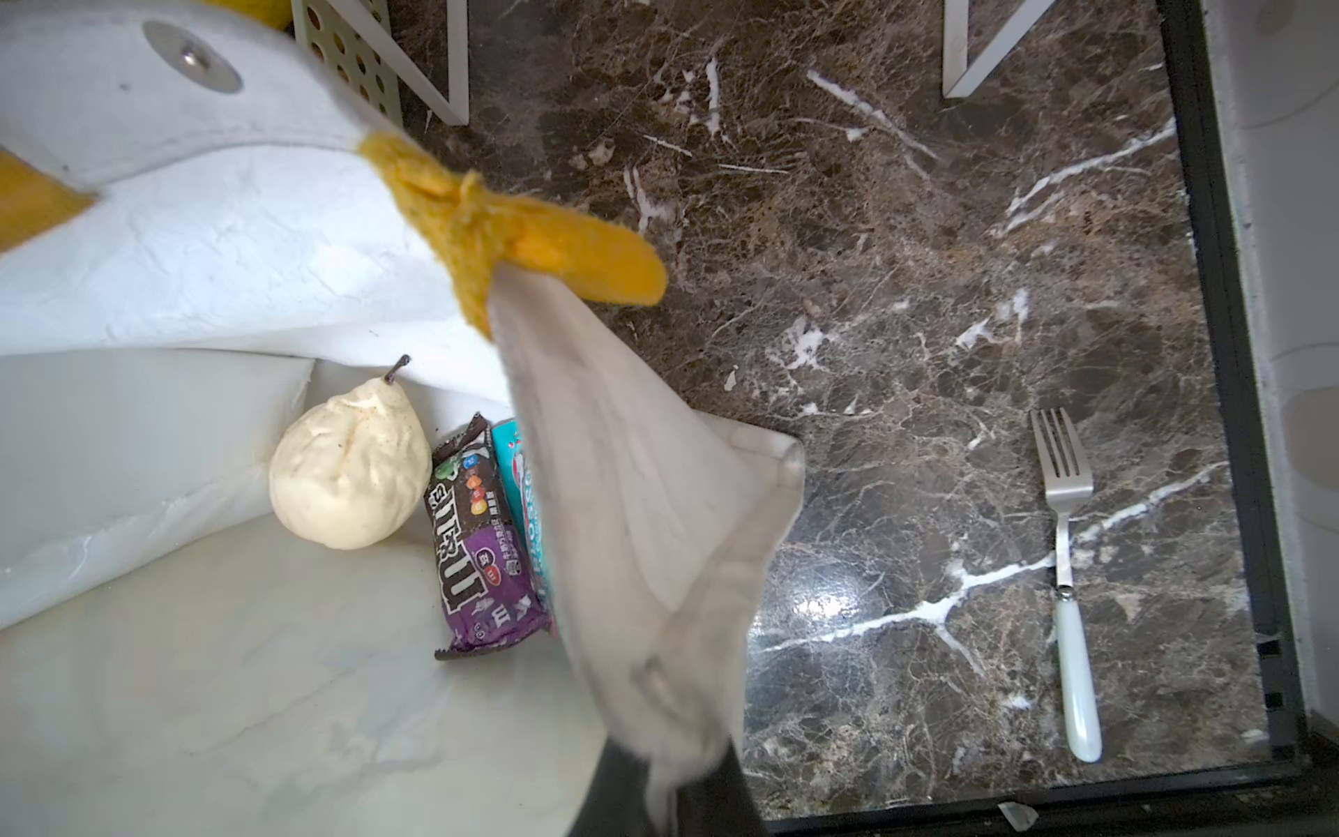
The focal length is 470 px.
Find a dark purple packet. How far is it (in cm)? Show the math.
Location: (490, 602)
Edge pixels: (434, 450), (495, 650)
Size in the image = √((495 - 434)² + (650 - 450)²) = 209 px
Actual size ≈ 11.9 cm
Distance = focal length · actual size / size in the image = 470 · 11.9 / 209 = 26.8 cm
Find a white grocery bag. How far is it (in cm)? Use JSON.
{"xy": [244, 245], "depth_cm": 11.1}
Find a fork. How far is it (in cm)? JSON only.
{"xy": [1067, 472], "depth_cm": 25.0}
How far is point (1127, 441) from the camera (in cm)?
25.8
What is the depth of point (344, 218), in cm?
10.3
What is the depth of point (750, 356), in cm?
27.6
